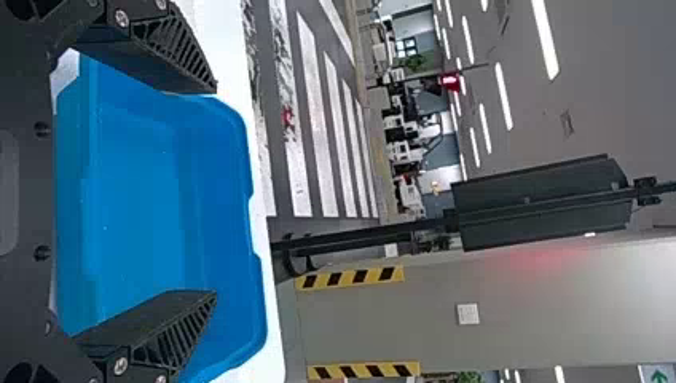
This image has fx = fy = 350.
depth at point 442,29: 7.01 meters.
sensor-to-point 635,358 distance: 1.97 meters.
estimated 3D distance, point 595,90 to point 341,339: 3.31 meters.
